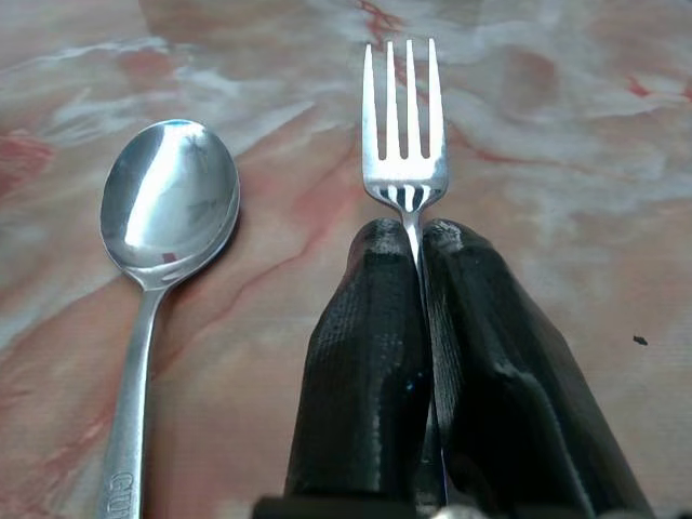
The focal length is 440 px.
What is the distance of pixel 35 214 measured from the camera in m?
0.154

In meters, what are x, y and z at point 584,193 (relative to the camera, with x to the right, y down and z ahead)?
(0.088, -0.022, 0.158)

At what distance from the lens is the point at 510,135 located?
18.6 centimetres

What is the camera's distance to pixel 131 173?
0.149m

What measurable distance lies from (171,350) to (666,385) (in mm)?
127

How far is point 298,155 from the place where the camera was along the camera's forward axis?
17.5cm

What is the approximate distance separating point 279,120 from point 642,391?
6.60 inches

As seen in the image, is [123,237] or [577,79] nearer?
[123,237]

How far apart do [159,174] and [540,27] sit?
24.7cm

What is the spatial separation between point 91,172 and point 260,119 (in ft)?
0.241

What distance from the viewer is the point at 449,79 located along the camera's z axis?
22.2 centimetres

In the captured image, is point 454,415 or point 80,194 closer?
point 454,415

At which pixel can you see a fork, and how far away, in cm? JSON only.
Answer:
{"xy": [406, 171], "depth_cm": 14.1}

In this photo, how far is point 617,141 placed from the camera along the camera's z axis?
18.4cm

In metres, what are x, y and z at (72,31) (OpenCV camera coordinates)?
(-0.179, -0.146, 0.286)

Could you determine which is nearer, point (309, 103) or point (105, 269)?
point (105, 269)

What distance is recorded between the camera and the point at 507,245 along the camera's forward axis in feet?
0.450

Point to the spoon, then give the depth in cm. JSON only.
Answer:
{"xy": [162, 228], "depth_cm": 14.3}

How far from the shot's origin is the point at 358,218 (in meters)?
0.143
